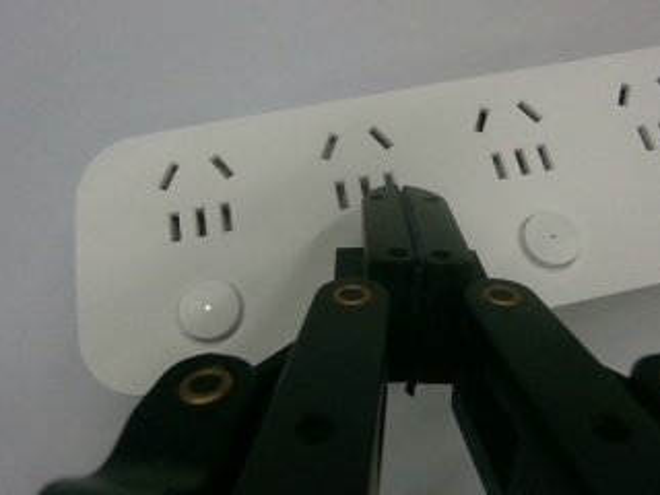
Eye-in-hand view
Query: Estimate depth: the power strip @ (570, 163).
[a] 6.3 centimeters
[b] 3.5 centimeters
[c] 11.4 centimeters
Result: c
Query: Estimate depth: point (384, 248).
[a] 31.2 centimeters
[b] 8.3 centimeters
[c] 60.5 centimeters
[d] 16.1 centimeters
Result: b
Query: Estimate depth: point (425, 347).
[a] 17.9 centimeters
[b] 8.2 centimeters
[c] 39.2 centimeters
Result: b
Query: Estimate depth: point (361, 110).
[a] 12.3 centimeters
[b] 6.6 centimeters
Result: a
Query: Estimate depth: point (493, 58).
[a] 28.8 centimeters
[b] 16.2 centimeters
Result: b
